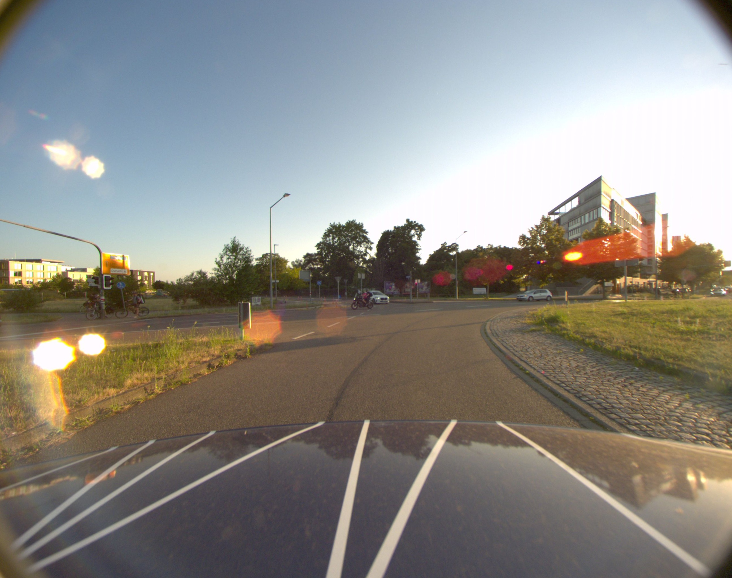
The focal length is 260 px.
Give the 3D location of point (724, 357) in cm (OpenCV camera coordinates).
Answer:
(656, 121, 472)

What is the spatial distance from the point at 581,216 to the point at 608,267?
152ft

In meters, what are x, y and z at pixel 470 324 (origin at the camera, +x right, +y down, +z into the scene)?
(4.65, 1.45, 11.53)

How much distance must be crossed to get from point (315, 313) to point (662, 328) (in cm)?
1717

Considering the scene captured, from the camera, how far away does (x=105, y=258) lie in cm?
1796

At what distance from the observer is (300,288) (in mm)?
74263

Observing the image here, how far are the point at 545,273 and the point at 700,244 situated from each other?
38231mm

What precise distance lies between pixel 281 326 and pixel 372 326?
4.52 meters

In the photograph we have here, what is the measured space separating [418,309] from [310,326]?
1104 centimetres

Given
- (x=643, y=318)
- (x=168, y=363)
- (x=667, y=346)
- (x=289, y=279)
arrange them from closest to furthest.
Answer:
(x=168, y=363)
(x=667, y=346)
(x=643, y=318)
(x=289, y=279)

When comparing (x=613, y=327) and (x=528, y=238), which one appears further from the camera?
(x=528, y=238)

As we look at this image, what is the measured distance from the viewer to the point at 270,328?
11.6 meters

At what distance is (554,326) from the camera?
8958 millimetres

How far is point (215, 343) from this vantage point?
21.7 ft

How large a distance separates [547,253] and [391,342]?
147 feet

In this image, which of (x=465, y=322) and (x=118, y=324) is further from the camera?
(x=118, y=324)

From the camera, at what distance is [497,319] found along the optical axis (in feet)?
41.1

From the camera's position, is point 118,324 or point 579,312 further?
point 118,324

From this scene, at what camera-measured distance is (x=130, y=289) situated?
2511 centimetres

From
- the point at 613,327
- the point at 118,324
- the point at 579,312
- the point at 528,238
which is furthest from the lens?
the point at 528,238

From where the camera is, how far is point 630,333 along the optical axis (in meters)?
7.20

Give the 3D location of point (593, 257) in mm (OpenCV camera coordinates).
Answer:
(34095, -5211, 38755)

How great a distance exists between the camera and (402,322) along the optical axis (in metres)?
12.9
